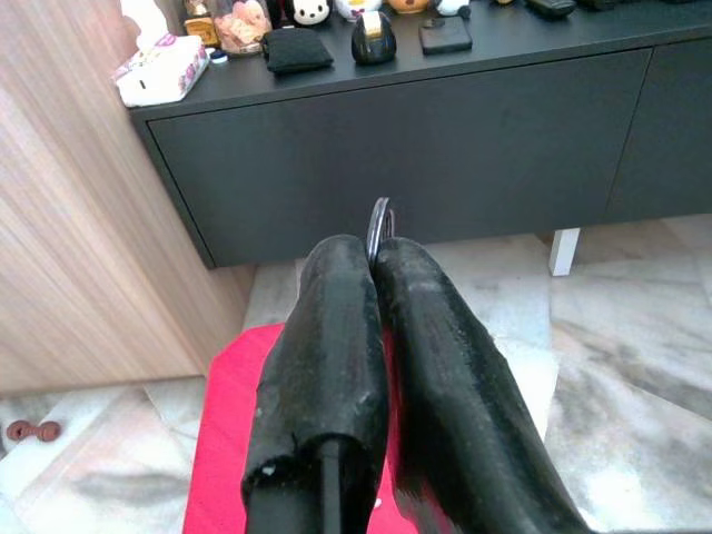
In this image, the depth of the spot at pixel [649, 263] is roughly 1028 mm.
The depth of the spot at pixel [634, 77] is 676 mm.
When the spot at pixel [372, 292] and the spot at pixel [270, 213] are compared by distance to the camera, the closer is the spot at pixel [372, 292].
